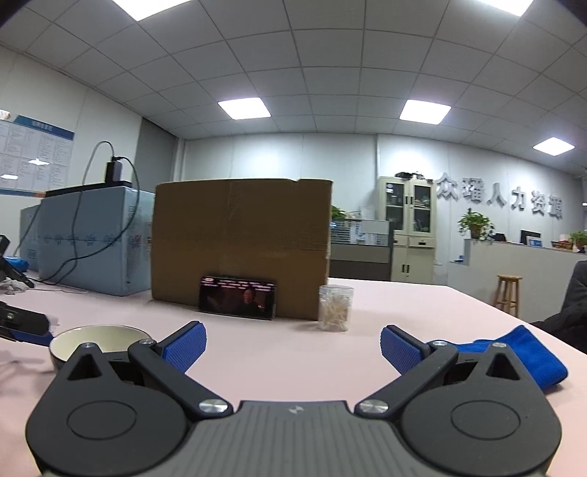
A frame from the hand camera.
farther from camera (the spot at pixel [429, 163] vs the phone at pixel [237, 303]):
spot at pixel [429, 163]
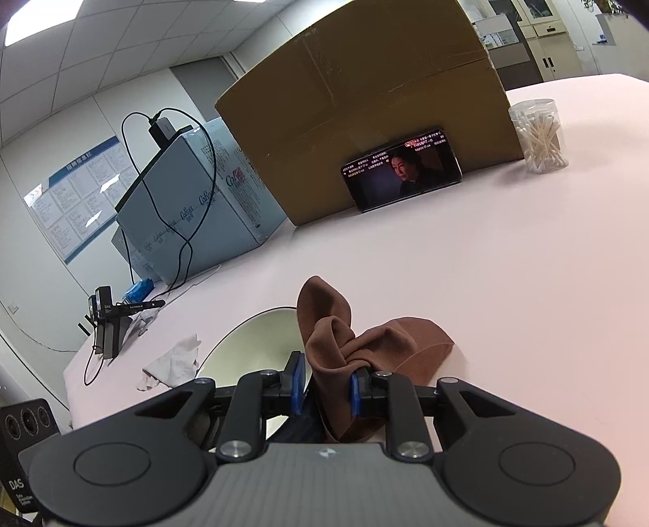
farther from camera (the brown cloth at pixel [345, 345] vs the spot at pixel [334, 189]):
spot at pixel [334, 189]
